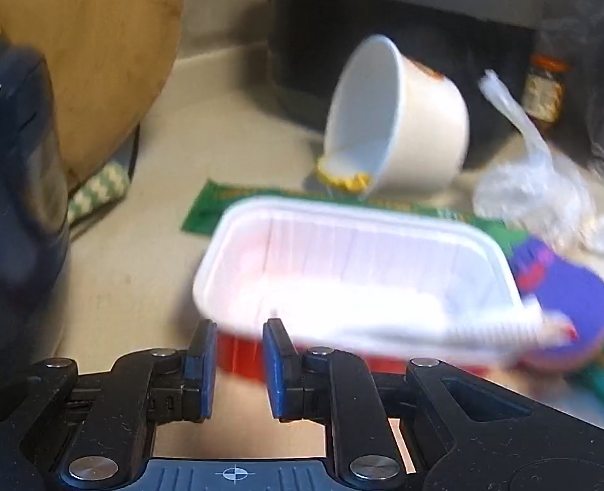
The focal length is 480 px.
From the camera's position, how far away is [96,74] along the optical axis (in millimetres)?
333

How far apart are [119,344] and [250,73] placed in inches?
19.96

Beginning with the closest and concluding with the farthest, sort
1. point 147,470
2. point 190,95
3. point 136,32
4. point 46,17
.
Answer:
1. point 147,470
2. point 46,17
3. point 136,32
4. point 190,95

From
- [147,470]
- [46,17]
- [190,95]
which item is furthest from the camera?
[190,95]

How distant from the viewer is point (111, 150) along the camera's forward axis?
1.175 feet

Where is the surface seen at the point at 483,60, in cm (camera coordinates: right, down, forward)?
(18.5, -17.8, 42.4)

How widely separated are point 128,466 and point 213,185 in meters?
0.344

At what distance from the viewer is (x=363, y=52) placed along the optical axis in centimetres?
39.5

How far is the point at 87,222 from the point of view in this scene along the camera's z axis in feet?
1.174

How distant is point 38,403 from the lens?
0.073m

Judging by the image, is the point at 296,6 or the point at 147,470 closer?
the point at 147,470

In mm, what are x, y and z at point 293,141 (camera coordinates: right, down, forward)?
(-8, -114, 519)

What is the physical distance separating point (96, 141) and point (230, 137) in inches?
7.56

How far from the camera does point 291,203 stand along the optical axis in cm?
29.8

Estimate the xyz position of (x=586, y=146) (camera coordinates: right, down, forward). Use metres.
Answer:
(0.389, -0.124, 0.551)

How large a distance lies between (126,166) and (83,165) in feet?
0.230

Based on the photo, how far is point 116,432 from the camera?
6.7 cm

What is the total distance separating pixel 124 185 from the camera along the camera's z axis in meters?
0.368

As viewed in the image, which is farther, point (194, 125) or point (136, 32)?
point (194, 125)

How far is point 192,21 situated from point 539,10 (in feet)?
1.402

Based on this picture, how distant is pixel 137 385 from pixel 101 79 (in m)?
0.324

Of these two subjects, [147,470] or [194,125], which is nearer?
[147,470]

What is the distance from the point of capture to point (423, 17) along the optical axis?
0.411m
